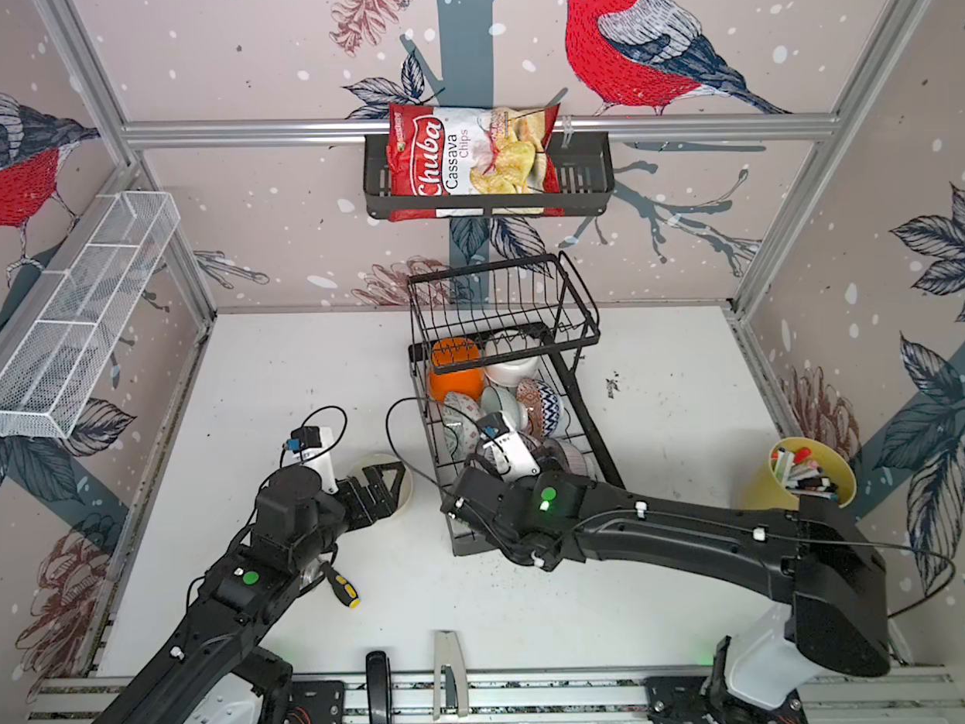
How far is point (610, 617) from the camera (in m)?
0.842
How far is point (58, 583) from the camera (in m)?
0.813
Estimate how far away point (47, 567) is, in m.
0.792
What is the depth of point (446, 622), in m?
0.832
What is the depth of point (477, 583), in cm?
86.3
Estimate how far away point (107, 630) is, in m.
0.835
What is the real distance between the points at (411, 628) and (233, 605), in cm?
34.2
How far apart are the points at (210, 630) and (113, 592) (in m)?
0.502
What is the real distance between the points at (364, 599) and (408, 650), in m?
0.098
